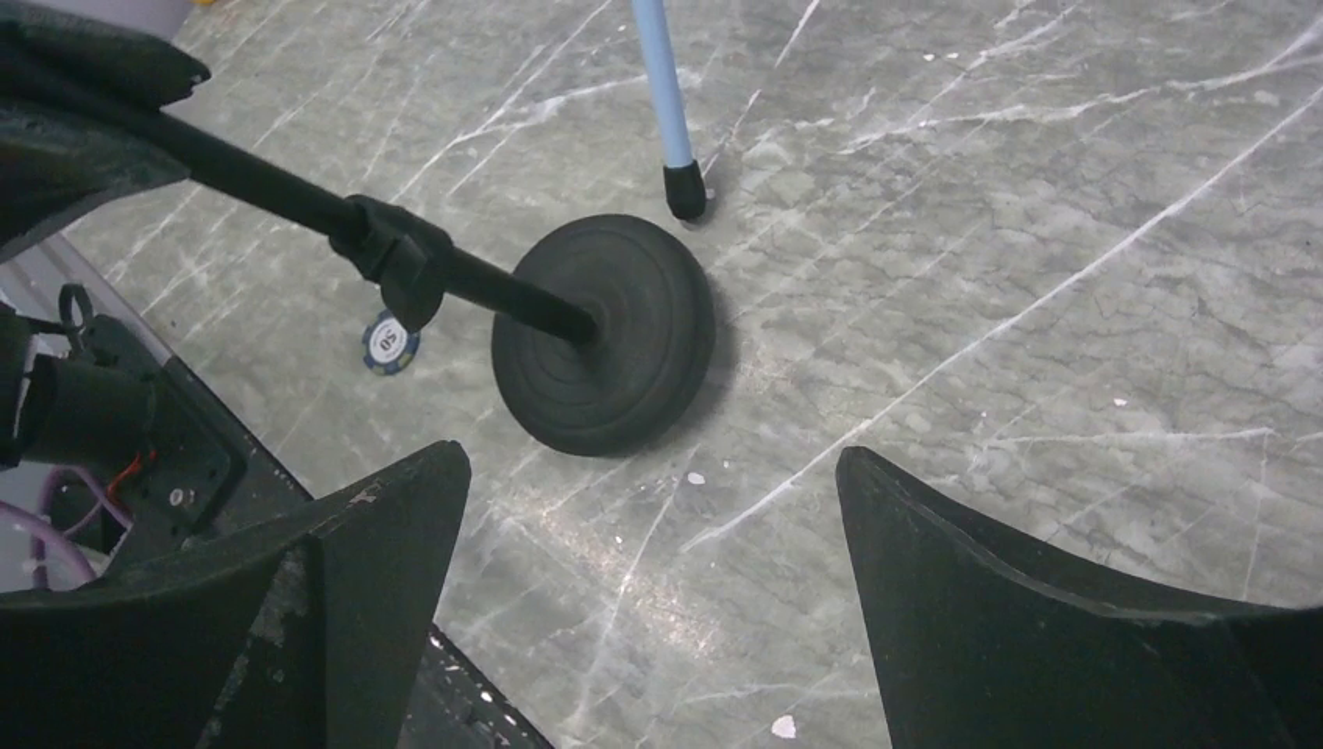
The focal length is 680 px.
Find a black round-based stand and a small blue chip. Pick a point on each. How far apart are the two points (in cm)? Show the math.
Black round-based stand: at (599, 394), depth ≈ 30.0 cm
Small blue chip: at (387, 342), depth ≈ 38.7 cm
Offset in the image plane ≈ 13.4 cm
Depth offset = 38.7 - 30.0 = 8.7 cm
Distance = √(offset in the image plane² + depth offset²) = √(13.4² + 8.7²) = 16.0 cm
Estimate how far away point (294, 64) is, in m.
0.49
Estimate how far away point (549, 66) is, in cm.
40.2
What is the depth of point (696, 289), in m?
0.30
